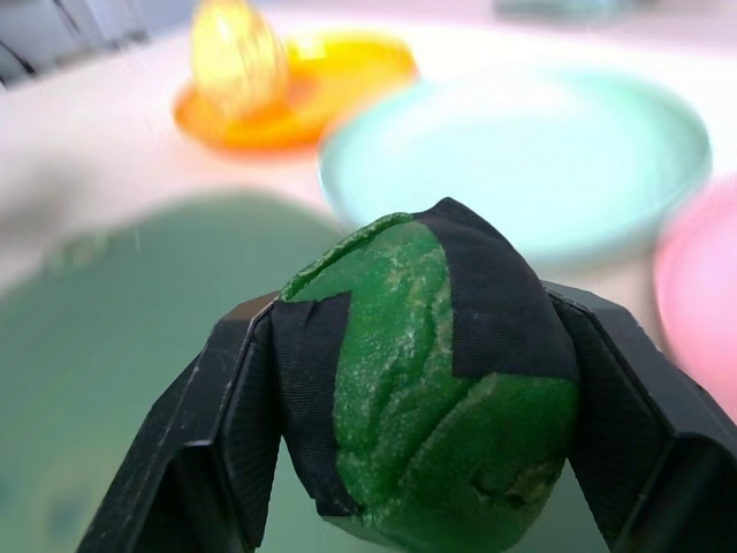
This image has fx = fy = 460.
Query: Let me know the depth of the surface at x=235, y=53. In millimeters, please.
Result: Approx. 318 mm
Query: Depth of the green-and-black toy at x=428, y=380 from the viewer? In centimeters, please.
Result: Approx. 6.2 cm
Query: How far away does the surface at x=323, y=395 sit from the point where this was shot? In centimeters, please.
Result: Approx. 6.7 cm
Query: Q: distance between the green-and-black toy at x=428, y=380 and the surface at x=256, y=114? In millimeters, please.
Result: Approx. 334 mm
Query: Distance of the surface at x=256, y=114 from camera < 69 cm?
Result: Yes
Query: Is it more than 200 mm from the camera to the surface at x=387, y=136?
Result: Yes
